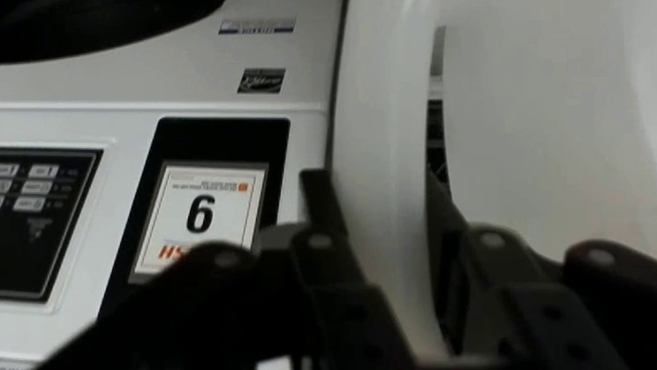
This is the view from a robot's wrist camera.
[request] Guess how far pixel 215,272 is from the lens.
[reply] Somewhere near 11.5 cm.
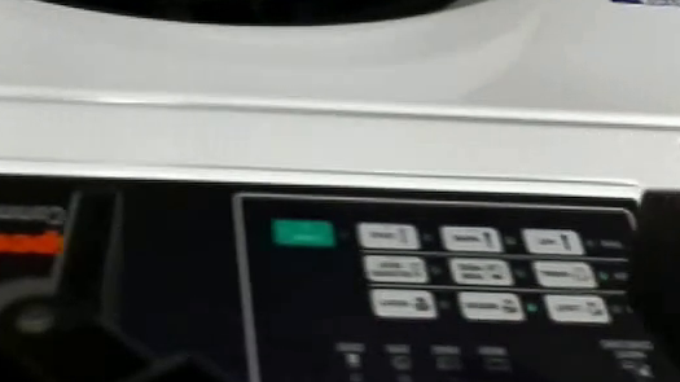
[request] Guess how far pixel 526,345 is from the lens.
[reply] Somewhere near 36.6 cm.
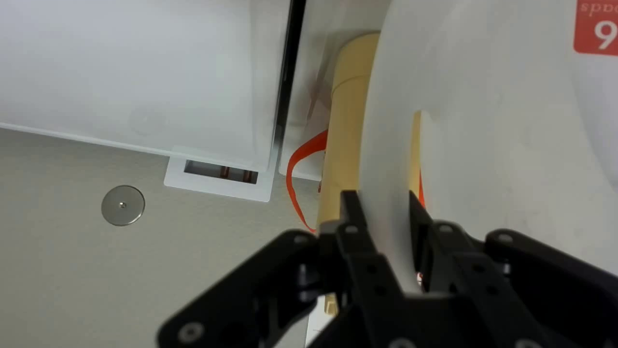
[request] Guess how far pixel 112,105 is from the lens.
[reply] Somewhere near 61.6 cm.
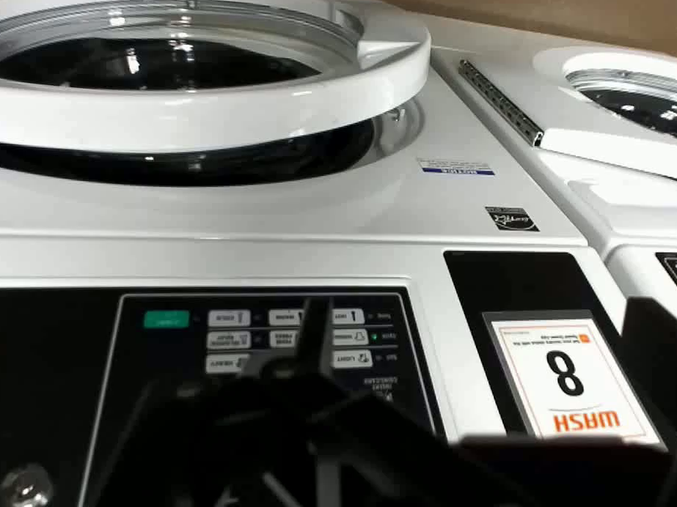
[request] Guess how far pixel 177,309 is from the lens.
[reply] Somewhere near 32.2 cm.
